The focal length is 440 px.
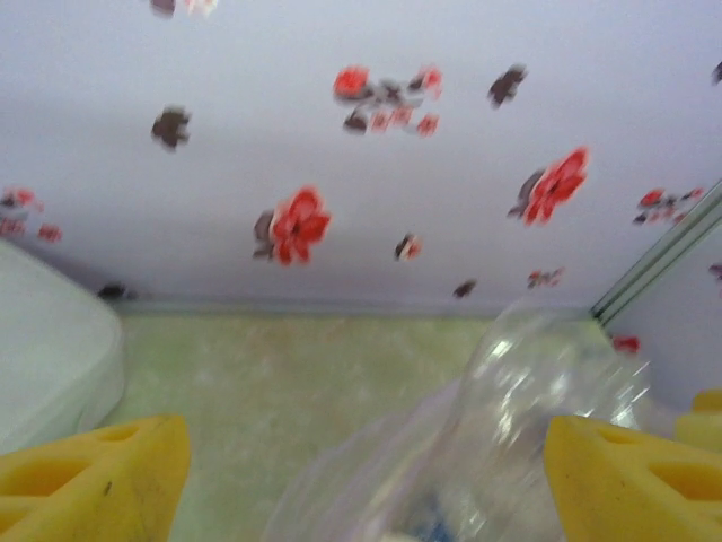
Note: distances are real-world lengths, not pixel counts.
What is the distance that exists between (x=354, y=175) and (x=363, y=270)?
15.4 cm

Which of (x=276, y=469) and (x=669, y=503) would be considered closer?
(x=669, y=503)

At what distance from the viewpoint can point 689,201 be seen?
0.652 meters

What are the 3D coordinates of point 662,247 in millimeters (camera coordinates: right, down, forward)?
(484, -36, 704)

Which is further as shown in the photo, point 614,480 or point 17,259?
point 17,259

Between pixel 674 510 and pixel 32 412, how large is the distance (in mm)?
397

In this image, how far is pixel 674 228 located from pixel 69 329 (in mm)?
809

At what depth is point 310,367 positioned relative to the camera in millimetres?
532

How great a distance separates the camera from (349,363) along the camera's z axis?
21.78 inches

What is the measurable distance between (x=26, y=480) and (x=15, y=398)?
0.342 metres

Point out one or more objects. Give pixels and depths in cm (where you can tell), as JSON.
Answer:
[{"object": "clear bottle", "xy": [542, 378]}, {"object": "worktop", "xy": [316, 373], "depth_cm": 52.9}]

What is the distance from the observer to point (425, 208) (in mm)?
549

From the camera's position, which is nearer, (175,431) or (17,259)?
(175,431)

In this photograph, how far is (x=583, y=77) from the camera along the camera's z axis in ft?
1.525

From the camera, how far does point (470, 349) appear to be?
0.632 m

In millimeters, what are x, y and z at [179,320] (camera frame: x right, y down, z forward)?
(-214, 58, 523)

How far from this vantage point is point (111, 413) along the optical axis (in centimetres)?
42.7

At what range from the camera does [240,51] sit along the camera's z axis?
0.374m
